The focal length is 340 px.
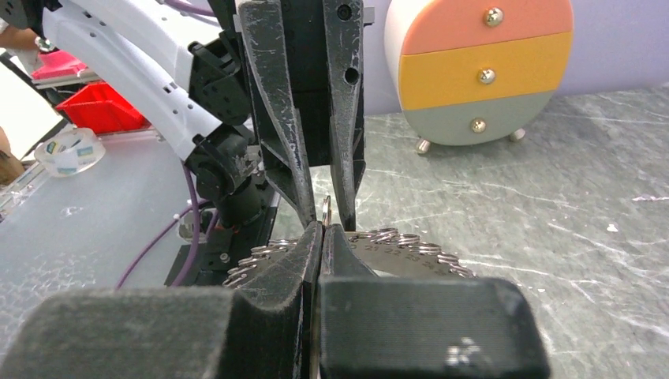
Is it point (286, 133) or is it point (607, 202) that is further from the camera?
point (607, 202)

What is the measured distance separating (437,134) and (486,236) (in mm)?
177

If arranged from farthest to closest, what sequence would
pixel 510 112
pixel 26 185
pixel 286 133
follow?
pixel 26 185
pixel 510 112
pixel 286 133

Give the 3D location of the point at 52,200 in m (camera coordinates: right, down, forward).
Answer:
(-0.528, 0.022, 0.620)

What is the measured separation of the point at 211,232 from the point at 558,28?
1.745 feet

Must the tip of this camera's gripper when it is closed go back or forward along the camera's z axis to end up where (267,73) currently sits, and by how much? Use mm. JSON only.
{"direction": "forward", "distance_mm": 22}

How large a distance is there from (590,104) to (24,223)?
101.6cm

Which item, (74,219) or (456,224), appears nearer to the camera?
(456,224)

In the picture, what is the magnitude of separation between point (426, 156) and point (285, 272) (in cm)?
50.7

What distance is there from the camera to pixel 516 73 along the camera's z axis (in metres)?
0.46

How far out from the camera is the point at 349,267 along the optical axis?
92mm

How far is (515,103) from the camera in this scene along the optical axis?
1.619 ft

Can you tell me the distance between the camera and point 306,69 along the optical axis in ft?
0.63

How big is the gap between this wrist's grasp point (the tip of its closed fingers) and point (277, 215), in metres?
0.37

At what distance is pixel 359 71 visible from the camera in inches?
7.04

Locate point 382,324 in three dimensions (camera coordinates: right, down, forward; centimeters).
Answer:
(0.4, 1.2, 3.1)

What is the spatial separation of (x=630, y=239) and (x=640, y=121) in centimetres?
27.8

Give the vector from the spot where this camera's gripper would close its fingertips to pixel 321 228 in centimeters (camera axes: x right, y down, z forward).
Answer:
(-0.2, -0.3, -1.5)

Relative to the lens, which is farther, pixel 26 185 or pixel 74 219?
pixel 26 185

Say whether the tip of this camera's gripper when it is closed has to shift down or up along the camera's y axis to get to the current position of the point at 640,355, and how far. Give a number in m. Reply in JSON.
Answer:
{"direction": "down", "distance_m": 0.133}

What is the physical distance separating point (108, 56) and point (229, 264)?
27.1 cm

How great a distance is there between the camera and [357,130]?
202mm

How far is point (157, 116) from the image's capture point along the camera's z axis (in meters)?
0.39

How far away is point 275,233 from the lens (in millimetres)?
486

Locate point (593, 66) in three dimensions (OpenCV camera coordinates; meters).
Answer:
(0.475, -0.227, 0.635)

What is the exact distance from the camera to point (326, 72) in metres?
0.19

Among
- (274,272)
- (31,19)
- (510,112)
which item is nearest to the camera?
(274,272)
